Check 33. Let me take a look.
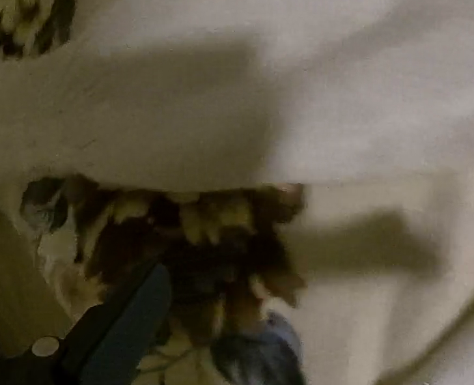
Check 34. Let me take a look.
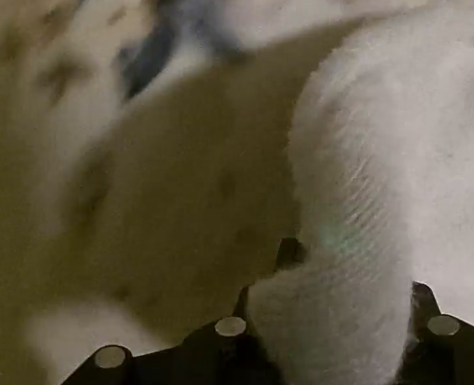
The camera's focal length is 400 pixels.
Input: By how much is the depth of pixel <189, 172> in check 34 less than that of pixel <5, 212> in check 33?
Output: 72 mm.
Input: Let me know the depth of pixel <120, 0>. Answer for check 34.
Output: About 168 mm.
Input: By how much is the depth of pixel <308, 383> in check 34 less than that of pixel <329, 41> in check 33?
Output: 96 mm.
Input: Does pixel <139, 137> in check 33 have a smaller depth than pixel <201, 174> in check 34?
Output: No.
